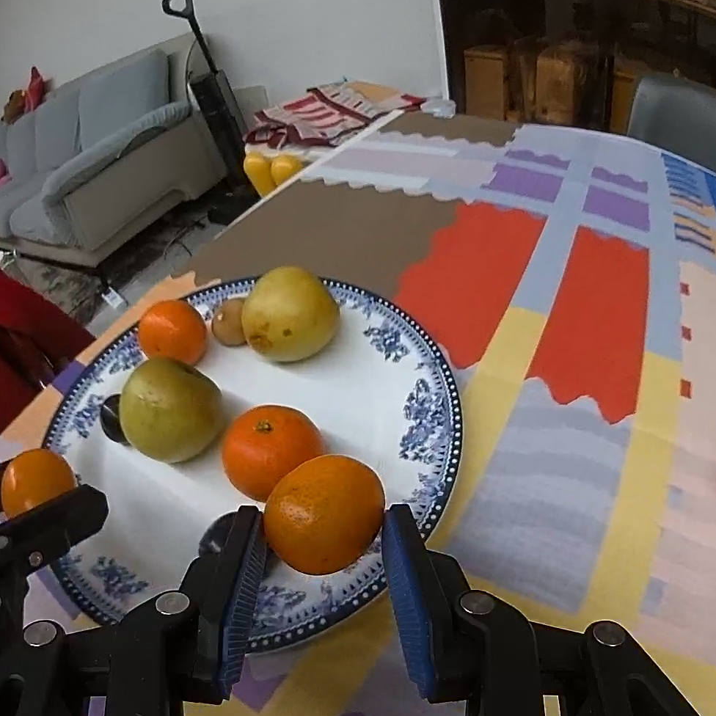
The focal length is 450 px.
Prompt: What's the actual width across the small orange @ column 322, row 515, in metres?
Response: Around 0.029 metres

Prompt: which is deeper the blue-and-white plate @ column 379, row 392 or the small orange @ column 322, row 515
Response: The blue-and-white plate

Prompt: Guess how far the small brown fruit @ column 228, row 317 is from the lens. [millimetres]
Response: Around 241 millimetres

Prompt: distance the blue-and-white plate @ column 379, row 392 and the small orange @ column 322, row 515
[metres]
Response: Around 0.110 metres

